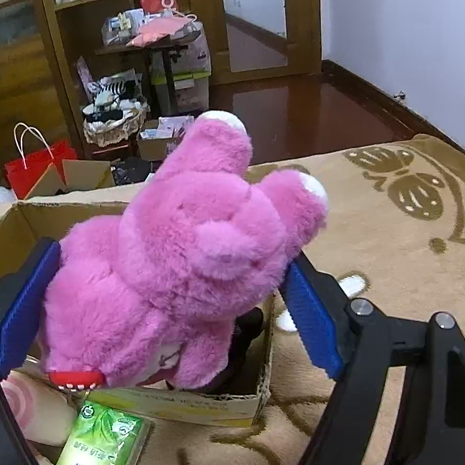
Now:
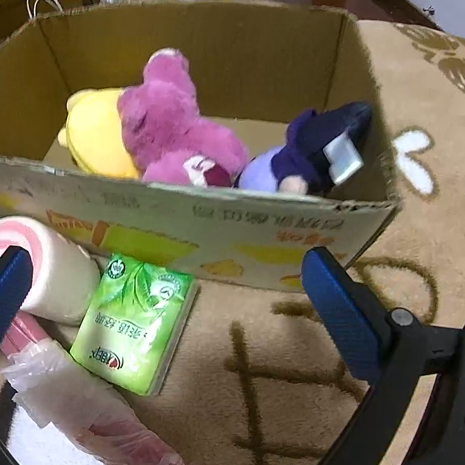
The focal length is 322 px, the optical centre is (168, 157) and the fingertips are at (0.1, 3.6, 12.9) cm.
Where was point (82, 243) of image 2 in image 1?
[64, 392]
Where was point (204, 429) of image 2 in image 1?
out of view
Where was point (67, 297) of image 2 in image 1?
[52, 429]
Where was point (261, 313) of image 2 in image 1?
[201, 442]
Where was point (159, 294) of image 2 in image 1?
[118, 431]
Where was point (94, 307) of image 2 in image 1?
[73, 437]
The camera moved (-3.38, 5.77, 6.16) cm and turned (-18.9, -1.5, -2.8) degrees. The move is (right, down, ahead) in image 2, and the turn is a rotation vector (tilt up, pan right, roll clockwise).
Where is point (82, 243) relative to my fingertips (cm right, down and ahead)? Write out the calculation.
Same point in image 1: (64, 392)
Lens distortion: too large to triangulate
Depth ≈ 19.5 cm
Right of the camera ≈ -5.4 cm
Down from the camera ≈ 5.5 cm
From the fingertips = (right, down, depth) - fingertips = (-5.4, 5.5, 19.5) - (0.1, 3.6, 12.9) = (-5.5, 1.9, 6.6) cm
Would the fingertips close on that exact spot? no
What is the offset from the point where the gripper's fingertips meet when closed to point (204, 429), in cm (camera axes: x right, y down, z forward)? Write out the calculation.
Same point in image 1: out of view, so can't triangulate
Depth ≈ 13.0 cm
Right of the camera ≈ 2.0 cm
Down from the camera ≈ 15.2 cm
From the fingertips = (right, down, depth) - fingertips = (2.0, 15.2, 13.0) - (0.1, 3.6, 12.9) = (1.9, 11.6, 0.1) cm
Would the fingertips close on that exact spot? no
